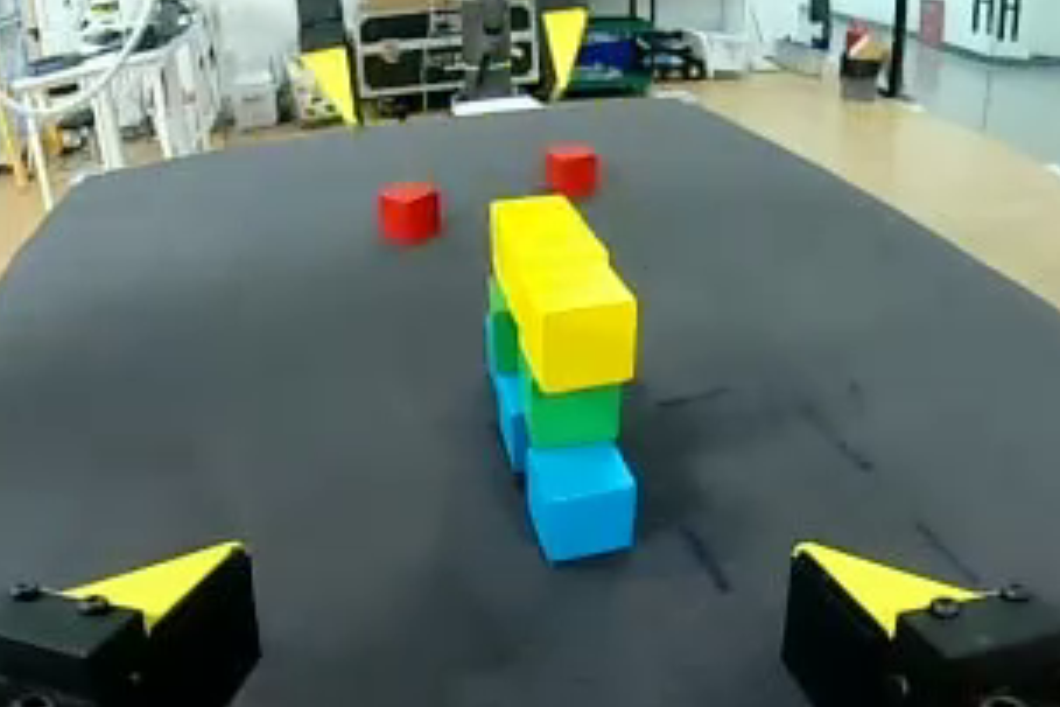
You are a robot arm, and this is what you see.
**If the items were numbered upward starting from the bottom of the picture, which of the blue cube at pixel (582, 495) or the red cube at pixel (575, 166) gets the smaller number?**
the blue cube

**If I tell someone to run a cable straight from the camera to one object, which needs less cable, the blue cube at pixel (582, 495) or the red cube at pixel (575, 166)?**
the blue cube

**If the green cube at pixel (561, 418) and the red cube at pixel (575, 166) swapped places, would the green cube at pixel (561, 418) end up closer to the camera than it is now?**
no

